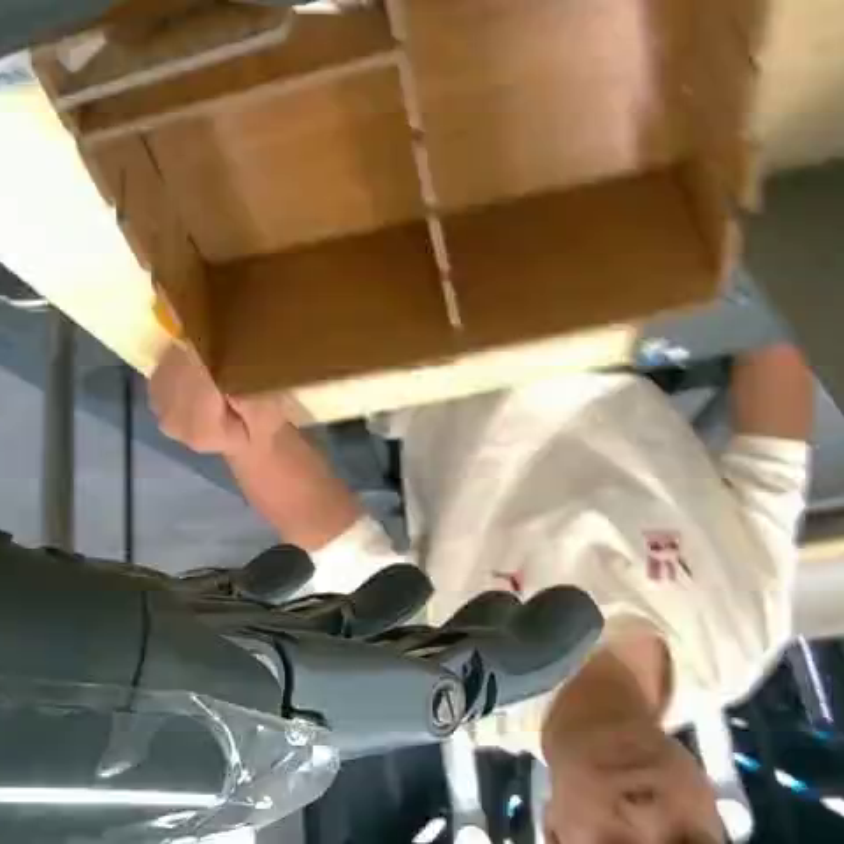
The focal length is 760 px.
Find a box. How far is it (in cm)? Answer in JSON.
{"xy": [329, 166], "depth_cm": 27.4}
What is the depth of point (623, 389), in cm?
91.0
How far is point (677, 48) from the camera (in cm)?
24.7
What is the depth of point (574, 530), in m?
0.832
